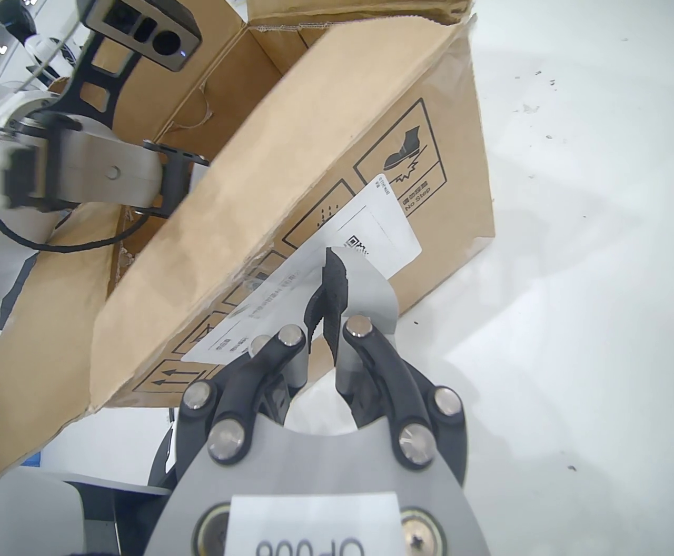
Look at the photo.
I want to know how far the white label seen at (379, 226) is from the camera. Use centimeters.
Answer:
Estimated at 12.8 centimeters.
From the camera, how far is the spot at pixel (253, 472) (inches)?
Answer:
2.1 inches, roughly.
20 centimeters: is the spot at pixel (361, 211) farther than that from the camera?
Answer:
No
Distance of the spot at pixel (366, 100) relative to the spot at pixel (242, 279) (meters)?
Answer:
About 0.088 meters apart.
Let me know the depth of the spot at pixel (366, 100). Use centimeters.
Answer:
9.3 centimeters.
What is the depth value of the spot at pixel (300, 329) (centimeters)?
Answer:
Close to 8.6 centimeters.
